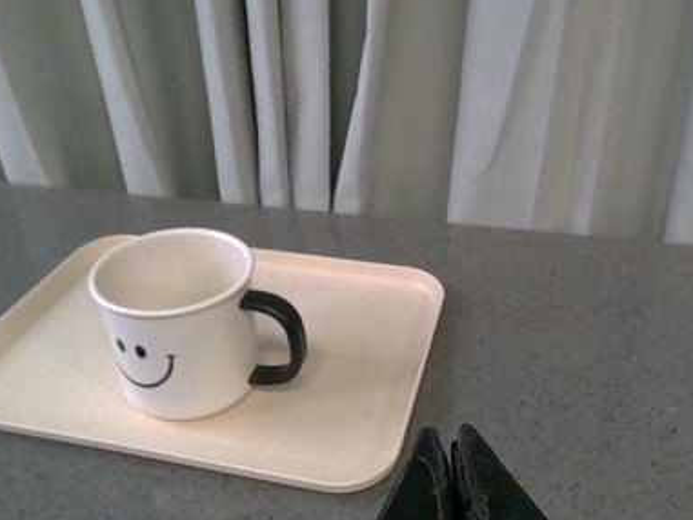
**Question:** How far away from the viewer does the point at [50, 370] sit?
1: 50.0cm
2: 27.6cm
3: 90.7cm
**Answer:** 1

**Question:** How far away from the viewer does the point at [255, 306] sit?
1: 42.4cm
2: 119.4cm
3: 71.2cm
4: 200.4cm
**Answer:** 1

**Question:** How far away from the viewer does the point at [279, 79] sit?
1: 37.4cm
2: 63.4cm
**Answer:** 2

